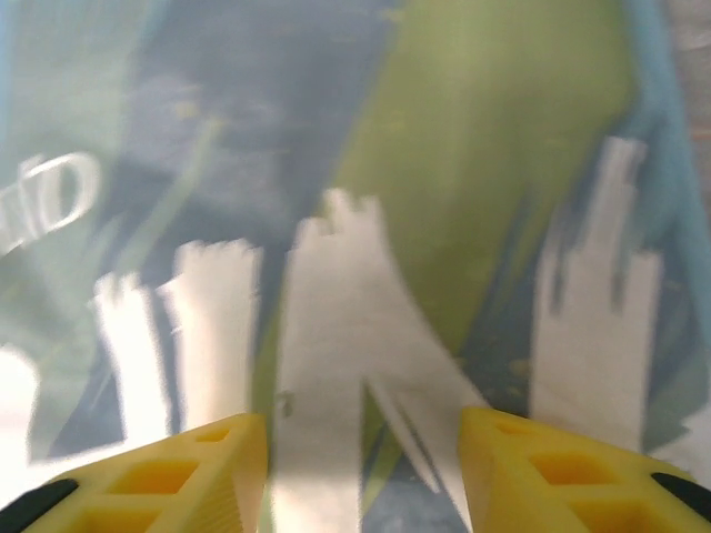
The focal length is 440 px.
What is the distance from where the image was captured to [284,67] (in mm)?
95

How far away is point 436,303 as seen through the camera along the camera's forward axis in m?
0.10

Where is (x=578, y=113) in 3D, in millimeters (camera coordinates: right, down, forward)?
(42, -29, 81)

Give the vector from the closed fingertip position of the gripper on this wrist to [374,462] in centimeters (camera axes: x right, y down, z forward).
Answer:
(0.3, 1.3, 1.3)

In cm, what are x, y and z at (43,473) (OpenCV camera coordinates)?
(-10.2, 6.8, 14.1)

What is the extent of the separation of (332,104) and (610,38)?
5.4 centimetres

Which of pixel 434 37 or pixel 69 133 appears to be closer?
pixel 434 37

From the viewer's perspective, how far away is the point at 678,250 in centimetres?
8.2

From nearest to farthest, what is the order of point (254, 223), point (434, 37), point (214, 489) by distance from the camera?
1. point (214, 489)
2. point (434, 37)
3. point (254, 223)

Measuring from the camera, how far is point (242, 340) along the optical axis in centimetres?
11.4

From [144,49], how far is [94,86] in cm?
1.8

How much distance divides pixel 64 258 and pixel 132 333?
31mm

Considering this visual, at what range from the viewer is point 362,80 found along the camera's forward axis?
0.09 m

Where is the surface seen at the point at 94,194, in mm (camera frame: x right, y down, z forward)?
(-72, -20, 118)

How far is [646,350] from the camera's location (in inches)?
3.47

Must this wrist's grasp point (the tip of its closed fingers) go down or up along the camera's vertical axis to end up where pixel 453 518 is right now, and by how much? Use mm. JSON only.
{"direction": "down", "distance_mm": 25}

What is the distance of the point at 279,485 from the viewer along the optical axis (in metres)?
0.11

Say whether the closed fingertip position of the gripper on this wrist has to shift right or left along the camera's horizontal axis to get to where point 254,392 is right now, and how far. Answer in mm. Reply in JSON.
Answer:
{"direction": "left", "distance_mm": 27}

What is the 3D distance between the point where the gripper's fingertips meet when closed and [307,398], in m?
0.02

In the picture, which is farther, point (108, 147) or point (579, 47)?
point (108, 147)

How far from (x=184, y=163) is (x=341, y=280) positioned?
0.161 ft

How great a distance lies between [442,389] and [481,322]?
0.061ft

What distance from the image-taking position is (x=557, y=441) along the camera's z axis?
0.243ft

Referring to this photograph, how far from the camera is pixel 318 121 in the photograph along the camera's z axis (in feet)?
0.32

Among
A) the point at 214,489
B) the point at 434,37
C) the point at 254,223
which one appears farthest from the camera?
the point at 254,223

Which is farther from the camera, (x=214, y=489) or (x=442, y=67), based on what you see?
(x=442, y=67)

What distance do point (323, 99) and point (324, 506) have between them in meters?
0.10
